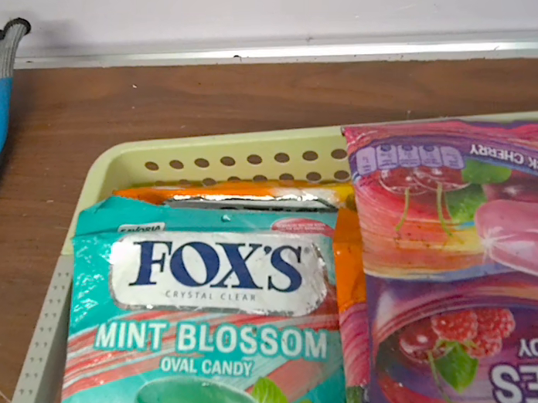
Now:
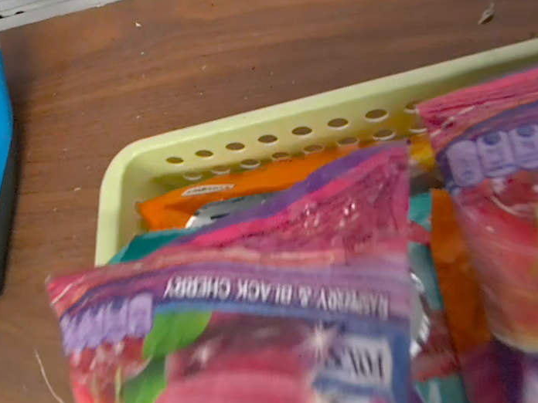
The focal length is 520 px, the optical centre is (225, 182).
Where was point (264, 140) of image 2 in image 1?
[225, 161]
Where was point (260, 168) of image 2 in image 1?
[216, 186]
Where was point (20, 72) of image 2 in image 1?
[22, 103]
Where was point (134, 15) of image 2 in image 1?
[131, 81]
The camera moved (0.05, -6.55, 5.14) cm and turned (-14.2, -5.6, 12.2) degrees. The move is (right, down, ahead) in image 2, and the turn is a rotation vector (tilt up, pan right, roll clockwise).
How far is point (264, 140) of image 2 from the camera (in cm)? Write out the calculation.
Match in image 1: (225, 161)
Lens distortion: small
Without the rotation = (225, 161) rotated by (14.2, 5.6, -12.2) degrees = (258, 23)
Shift in y = 23 − 140 = -117 px
Pixels from centre = 23 − 182 = -159 px
Depth = (focal length × move down − pixels from centre × move ahead) ÷ shift = (520 × (-6.55) − (-159) × 5.14) ÷ (-117) = (-3406 − (-817.26)) ÷ (-117) = -2588.74 ÷ (-117) = 22.1 cm
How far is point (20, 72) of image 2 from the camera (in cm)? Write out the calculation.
Match in image 1: (22, 103)
Lens distortion: small, but non-square pixels can throw off triangulation
Depth ≈ 42.1 cm
